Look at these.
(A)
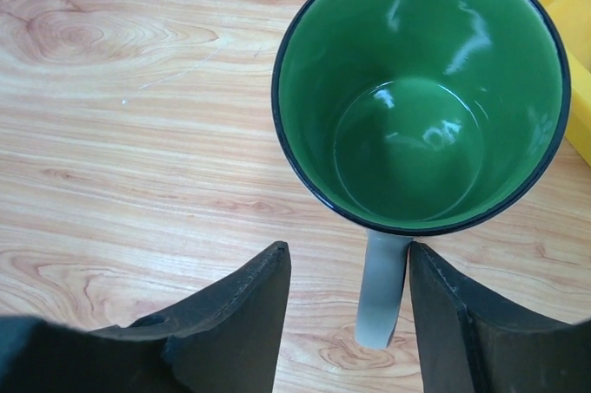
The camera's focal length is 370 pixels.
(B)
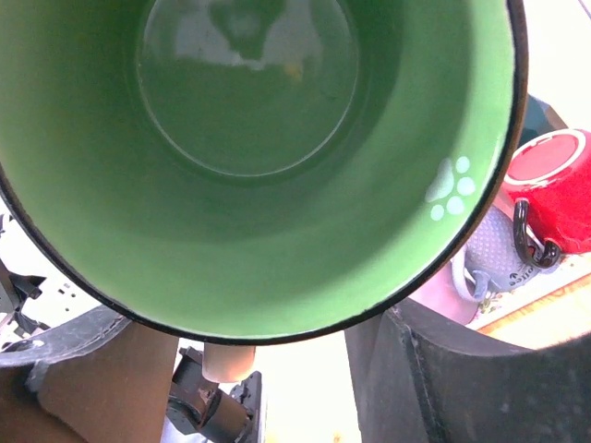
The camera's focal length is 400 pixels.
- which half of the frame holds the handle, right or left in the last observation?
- right
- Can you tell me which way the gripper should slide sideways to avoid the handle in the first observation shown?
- left
